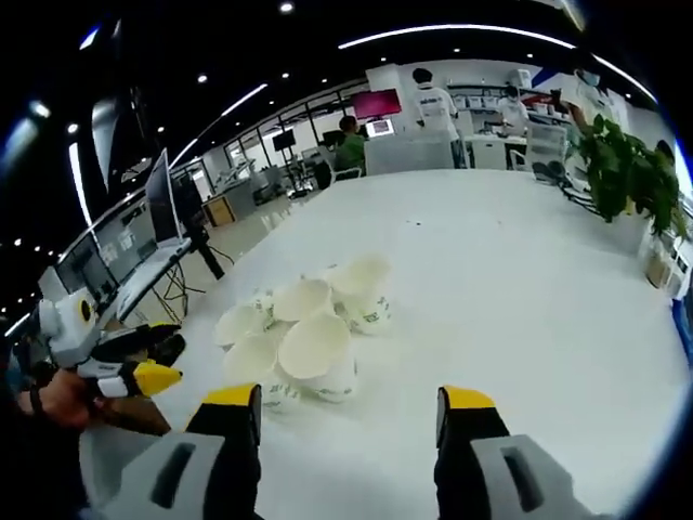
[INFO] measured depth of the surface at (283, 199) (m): 4.173
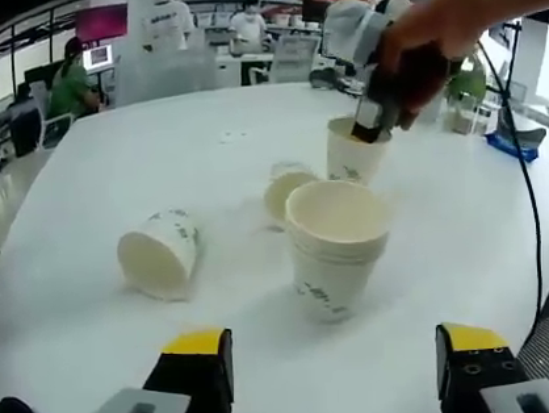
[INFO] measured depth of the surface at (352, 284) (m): 0.182
